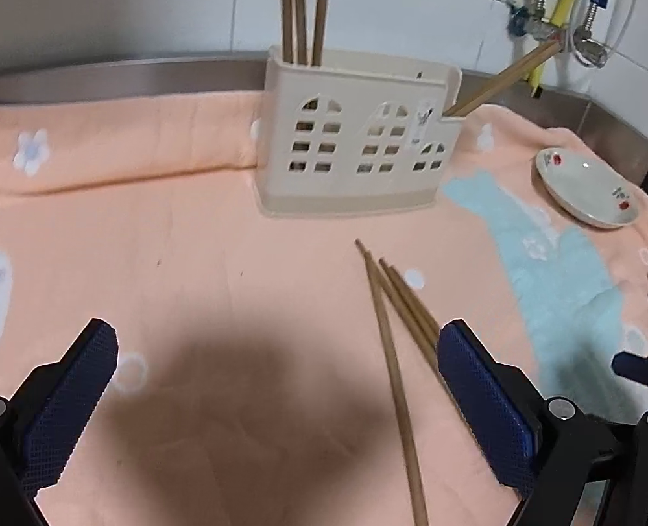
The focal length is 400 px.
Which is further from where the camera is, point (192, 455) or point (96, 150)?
point (96, 150)

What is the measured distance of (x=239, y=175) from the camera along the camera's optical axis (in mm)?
394

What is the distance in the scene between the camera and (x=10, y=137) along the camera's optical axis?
28.4 cm

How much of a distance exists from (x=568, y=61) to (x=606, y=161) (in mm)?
193

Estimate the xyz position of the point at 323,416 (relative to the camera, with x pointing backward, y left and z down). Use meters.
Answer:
(-0.235, -0.001, 0.095)

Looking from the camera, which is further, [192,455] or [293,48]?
[293,48]

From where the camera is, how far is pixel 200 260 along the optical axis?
304 mm

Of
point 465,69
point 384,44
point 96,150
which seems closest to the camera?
point 96,150

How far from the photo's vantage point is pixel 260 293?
29.4cm

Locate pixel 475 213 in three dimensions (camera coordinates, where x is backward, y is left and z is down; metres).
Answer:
(-0.430, -0.173, -0.052)

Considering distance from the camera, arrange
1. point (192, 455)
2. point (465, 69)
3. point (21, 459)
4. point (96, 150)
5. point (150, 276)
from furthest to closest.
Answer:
point (465, 69) > point (96, 150) > point (150, 276) > point (192, 455) > point (21, 459)

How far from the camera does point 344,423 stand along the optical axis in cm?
23.5

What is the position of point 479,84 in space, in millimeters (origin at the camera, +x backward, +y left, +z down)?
(-468, -215, -229)

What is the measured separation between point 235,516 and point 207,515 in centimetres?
1.5

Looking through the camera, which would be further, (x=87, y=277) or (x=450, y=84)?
(x=450, y=84)

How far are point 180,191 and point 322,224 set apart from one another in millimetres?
138

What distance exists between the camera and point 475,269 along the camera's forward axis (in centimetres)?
36.2

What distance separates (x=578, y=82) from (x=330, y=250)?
595 mm

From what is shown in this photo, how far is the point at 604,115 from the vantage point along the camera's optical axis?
21.95 inches

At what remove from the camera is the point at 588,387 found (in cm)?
27.8

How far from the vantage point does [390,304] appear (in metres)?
0.312

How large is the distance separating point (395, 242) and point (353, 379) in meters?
0.153

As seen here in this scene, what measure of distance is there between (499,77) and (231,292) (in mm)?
304
